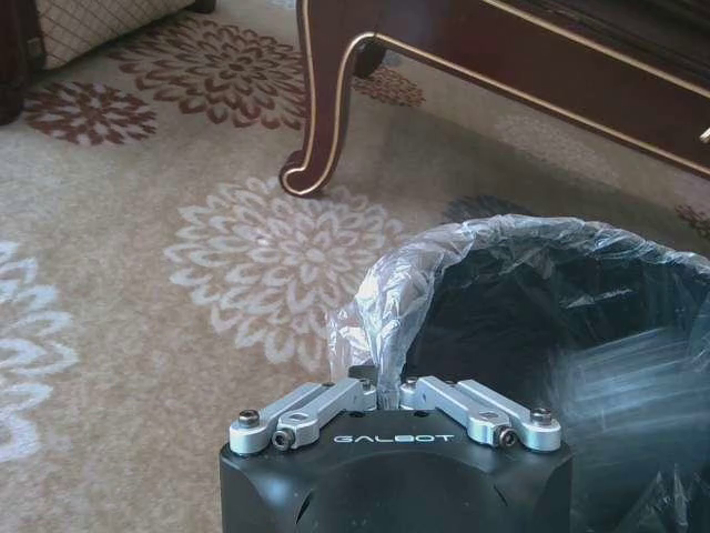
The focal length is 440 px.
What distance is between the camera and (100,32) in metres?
0.869

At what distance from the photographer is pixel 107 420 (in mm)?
459

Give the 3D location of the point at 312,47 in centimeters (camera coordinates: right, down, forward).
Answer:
(-6.6, -33.6, 64.8)

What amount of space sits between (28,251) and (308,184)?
43.9cm

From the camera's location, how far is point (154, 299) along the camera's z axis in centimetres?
57.9

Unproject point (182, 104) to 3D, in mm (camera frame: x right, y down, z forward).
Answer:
(-369, -356, 922)

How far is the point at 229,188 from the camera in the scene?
0.782 meters

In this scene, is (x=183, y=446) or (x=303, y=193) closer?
(x=183, y=446)

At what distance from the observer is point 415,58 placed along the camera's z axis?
24.94 inches

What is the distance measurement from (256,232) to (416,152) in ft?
1.804

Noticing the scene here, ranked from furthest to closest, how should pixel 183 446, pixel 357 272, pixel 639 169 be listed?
pixel 639 169 > pixel 357 272 > pixel 183 446

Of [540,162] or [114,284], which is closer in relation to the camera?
[114,284]

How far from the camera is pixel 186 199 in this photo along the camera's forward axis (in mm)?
730

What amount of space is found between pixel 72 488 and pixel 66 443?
46mm

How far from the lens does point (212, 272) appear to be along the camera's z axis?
0.640 meters

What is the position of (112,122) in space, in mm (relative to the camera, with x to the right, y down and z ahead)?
(-453, -278, 806)

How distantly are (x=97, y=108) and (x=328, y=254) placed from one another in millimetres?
533

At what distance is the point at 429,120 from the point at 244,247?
2.664 ft

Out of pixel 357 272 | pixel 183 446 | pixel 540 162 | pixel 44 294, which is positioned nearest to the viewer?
pixel 183 446

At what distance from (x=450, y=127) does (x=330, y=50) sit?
728mm

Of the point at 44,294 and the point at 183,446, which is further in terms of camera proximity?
the point at 44,294

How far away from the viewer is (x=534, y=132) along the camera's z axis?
1.486 m

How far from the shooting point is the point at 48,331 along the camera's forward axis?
0.503 metres
